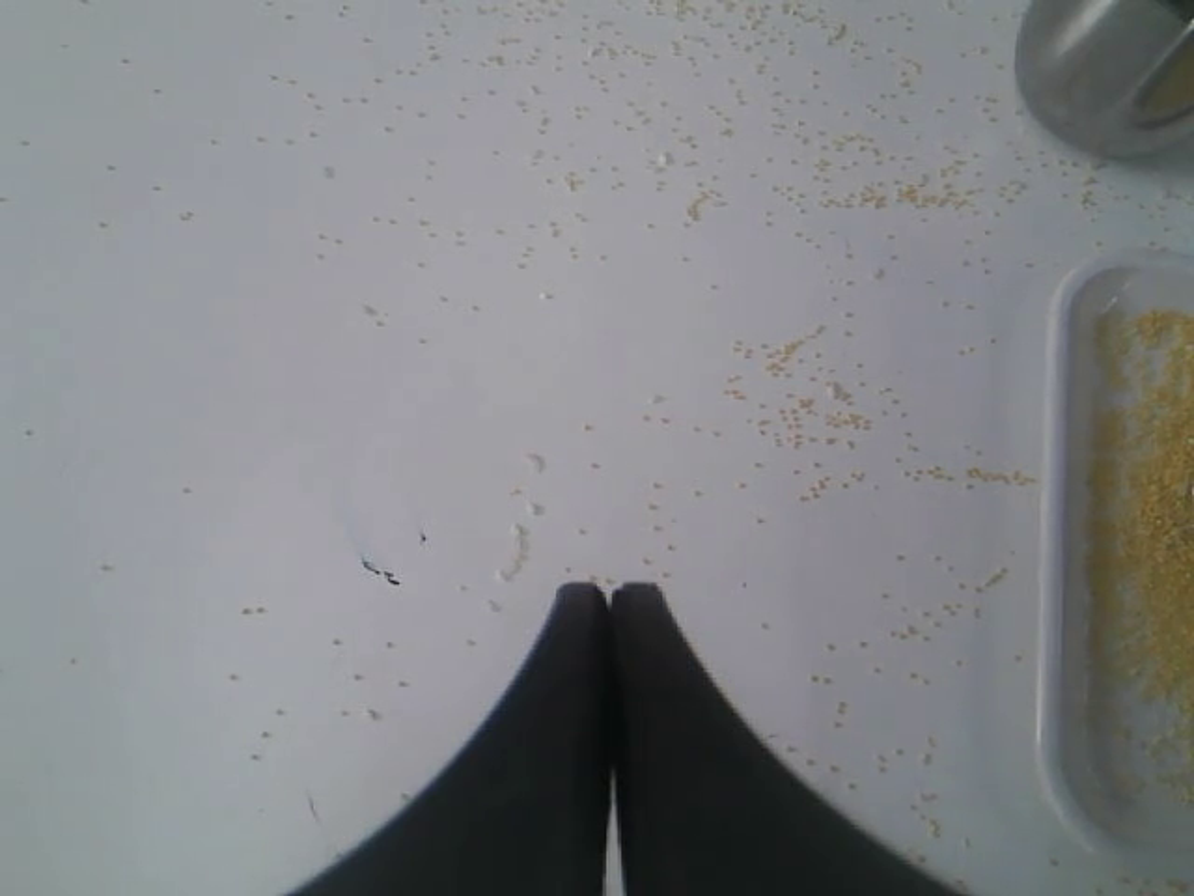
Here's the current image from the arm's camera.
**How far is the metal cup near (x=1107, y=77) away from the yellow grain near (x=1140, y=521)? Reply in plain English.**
I get 145 millimetres.

